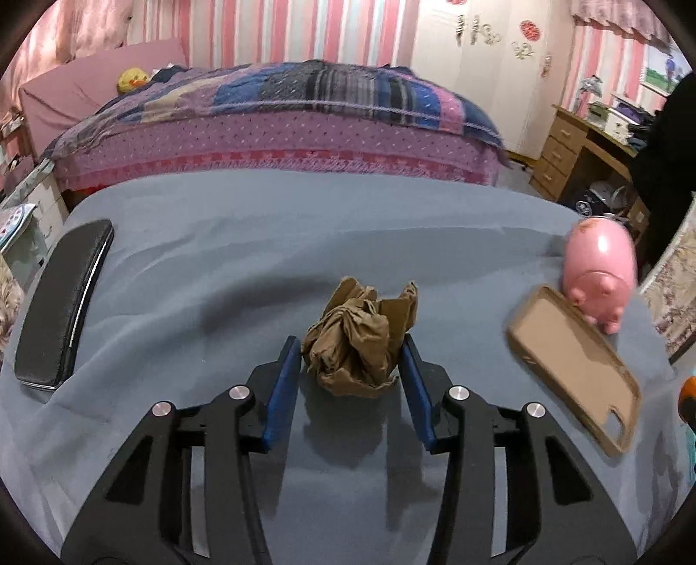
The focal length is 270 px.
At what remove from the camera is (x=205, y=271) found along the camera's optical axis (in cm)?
14.6

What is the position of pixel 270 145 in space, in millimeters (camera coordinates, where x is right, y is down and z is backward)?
(-251, -428, -779)

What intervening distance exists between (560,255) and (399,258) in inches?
7.18

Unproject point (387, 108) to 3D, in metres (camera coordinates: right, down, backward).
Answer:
(0.124, -0.521, -0.713)

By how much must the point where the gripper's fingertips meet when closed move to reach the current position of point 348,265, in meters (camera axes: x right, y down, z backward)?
(0.001, -0.041, -0.026)

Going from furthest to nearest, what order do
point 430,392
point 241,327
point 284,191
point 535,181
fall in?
point 535,181 → point 284,191 → point 241,327 → point 430,392

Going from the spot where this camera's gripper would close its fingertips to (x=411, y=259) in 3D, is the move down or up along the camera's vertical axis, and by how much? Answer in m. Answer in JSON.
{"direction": "up", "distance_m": 0.045}

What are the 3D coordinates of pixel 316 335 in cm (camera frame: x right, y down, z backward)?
(-1.2, 2.3, -10.1)

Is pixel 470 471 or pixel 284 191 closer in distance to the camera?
pixel 470 471

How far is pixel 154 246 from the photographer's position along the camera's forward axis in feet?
0.526

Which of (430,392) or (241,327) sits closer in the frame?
(430,392)

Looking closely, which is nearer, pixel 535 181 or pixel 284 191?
pixel 284 191

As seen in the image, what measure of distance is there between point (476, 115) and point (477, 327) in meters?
0.911

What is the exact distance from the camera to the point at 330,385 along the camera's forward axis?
3.71 inches

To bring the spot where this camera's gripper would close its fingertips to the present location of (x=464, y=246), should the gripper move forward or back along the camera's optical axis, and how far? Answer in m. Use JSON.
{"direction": "forward", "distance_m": 0.047}

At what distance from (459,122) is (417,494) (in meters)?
0.937

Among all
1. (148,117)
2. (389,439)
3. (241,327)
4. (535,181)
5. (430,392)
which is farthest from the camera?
(535,181)

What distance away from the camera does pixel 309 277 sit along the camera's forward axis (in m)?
0.150

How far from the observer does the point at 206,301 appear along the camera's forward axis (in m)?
0.130

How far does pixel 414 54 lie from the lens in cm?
148.6

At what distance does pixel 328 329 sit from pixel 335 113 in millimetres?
809

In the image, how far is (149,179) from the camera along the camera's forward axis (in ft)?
0.710

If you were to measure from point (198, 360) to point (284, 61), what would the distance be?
9.344 ft

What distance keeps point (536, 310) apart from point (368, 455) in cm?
15.2

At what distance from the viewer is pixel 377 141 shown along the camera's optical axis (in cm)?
78.3

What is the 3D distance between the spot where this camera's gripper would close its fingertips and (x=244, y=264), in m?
0.075

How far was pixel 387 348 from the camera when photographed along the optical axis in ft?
0.316
